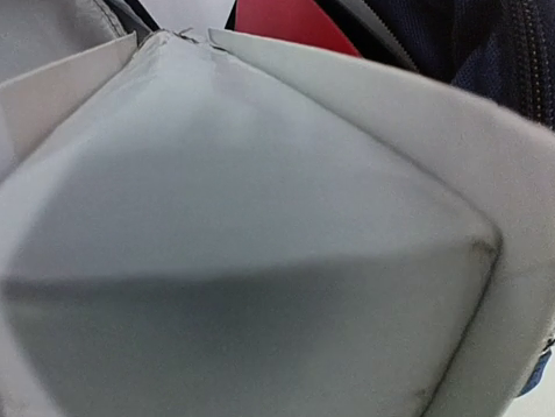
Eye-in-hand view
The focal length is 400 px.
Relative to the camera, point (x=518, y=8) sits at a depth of 8 cm.
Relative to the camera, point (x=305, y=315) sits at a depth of 6 cm.
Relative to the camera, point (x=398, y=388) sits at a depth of 6 cm.
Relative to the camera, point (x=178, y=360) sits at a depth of 6 cm.
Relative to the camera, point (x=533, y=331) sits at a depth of 6 cm.
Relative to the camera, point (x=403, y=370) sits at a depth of 6 cm.
